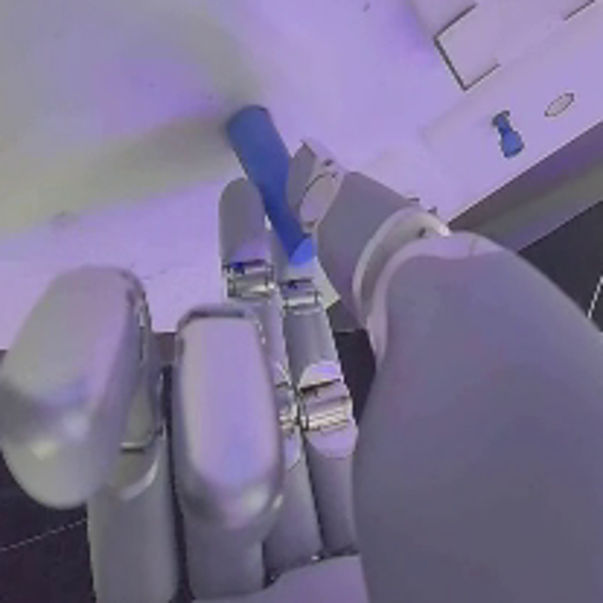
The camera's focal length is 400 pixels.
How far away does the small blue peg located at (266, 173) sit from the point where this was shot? That's 13.7 cm.
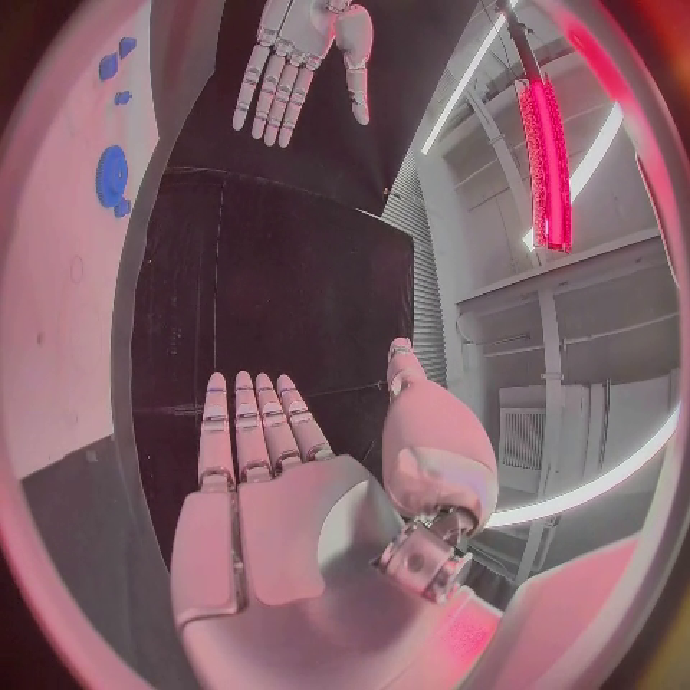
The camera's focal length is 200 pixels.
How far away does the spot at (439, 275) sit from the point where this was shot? That's 148.1 cm.
